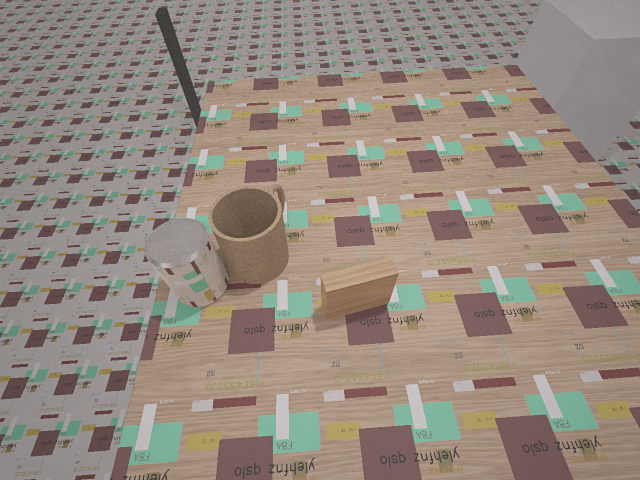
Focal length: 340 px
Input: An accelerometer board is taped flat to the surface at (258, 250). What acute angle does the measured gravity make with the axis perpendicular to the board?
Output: 89°
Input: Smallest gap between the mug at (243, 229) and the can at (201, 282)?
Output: 0.5cm
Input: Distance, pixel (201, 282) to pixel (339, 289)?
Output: 17.3cm
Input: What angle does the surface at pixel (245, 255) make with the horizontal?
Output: 89°
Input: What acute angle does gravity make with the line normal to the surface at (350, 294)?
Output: 90°
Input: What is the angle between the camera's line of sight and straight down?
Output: 36°
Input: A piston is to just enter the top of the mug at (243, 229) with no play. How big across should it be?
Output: 8.3cm
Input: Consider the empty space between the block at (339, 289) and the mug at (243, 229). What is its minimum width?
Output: 7.7cm
